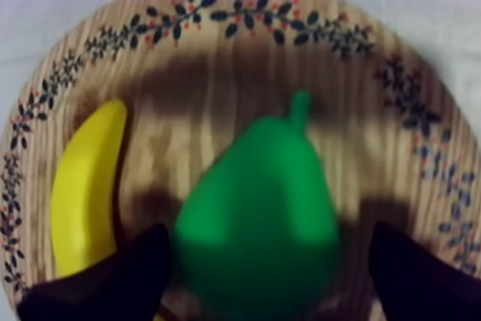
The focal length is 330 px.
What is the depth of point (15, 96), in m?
0.165
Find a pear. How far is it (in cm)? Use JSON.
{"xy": [260, 223], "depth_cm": 11.2}
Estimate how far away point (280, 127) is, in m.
0.126
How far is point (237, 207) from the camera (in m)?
0.112
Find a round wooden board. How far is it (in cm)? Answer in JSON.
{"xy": [242, 102], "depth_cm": 15.3}
